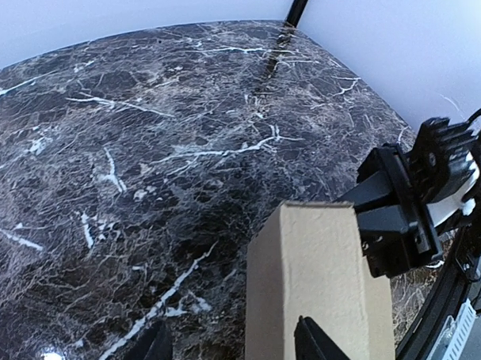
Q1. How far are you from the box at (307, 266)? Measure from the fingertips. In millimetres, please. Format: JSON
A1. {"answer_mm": 62}

